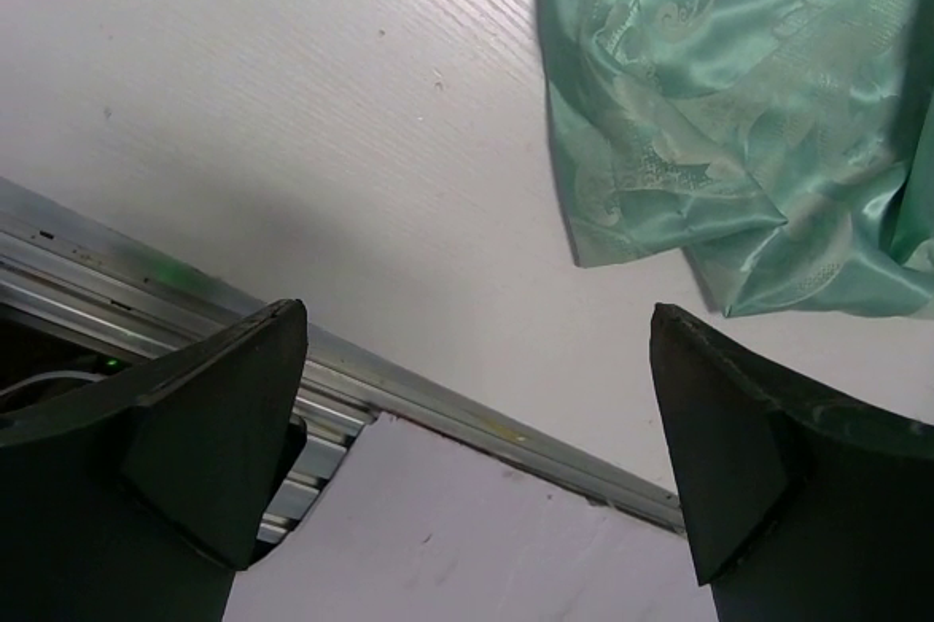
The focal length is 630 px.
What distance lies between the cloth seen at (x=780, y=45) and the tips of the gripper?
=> ~26.6 centimeters.
